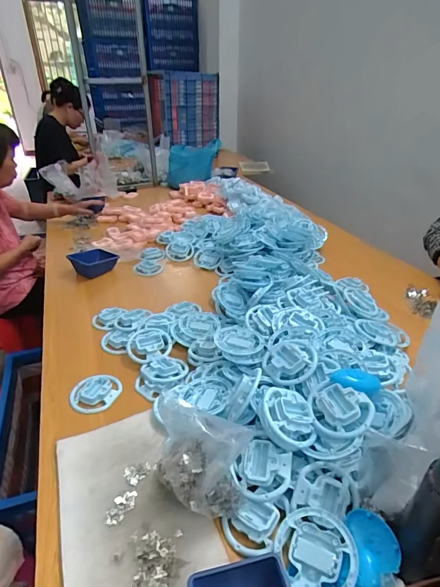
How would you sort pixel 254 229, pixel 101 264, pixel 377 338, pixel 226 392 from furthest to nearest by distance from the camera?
pixel 254 229 > pixel 101 264 > pixel 377 338 > pixel 226 392

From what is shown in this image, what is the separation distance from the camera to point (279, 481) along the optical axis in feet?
1.78

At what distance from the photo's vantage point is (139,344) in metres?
0.82

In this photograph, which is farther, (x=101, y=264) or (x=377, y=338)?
(x=101, y=264)

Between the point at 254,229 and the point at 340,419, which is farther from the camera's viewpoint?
the point at 254,229

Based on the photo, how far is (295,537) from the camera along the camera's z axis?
49.4cm

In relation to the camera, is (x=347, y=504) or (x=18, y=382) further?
(x=18, y=382)

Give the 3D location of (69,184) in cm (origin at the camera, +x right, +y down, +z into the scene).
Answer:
(-73.1, -52.7, 173.7)

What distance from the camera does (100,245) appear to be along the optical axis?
1.34 metres

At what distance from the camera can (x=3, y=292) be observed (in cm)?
130.3

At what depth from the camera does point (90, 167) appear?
1.73 metres

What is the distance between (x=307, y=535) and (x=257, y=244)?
81.6 centimetres

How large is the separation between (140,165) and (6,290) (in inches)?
48.84

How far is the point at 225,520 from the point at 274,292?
53.7 centimetres

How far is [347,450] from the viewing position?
0.53m

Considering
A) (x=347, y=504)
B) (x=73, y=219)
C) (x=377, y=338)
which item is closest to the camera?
(x=347, y=504)

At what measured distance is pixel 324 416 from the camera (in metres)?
0.60

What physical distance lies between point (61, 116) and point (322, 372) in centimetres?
258.1

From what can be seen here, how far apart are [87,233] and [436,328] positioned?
1.30 meters

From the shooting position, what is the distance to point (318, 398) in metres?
0.59

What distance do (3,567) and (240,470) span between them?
539 millimetres

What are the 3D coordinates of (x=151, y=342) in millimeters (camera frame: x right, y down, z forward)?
(-157, 111, 820)

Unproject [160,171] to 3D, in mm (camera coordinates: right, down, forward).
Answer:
(-341, -693, 2043)
